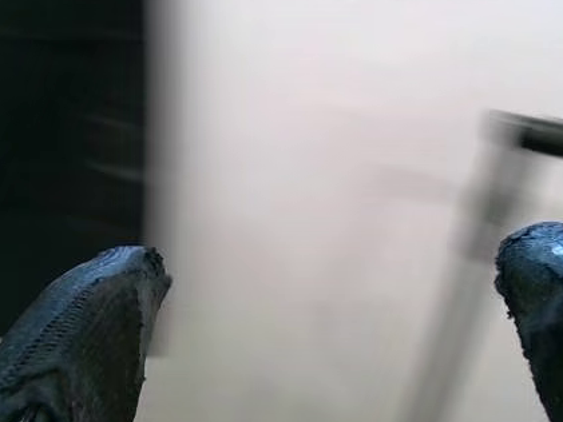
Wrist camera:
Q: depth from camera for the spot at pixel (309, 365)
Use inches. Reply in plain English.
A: The range from the camera to the spot at pixel (309, 365) is 30.7 in.
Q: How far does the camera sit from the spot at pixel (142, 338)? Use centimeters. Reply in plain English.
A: Relative to the camera, the spot at pixel (142, 338) sits at a depth of 9.5 cm.
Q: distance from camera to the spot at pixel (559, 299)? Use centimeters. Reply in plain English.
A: In this image, the depth of the spot at pixel (559, 299) is roughly 8.2 cm.
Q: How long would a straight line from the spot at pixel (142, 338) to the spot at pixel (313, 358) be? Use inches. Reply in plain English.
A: As the crow flies, the spot at pixel (142, 338) to the spot at pixel (313, 358) is 27.8 in.
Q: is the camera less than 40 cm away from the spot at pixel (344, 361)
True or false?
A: False.
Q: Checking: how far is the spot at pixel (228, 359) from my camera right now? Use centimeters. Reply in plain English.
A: The range from the camera to the spot at pixel (228, 359) is 78.7 cm.
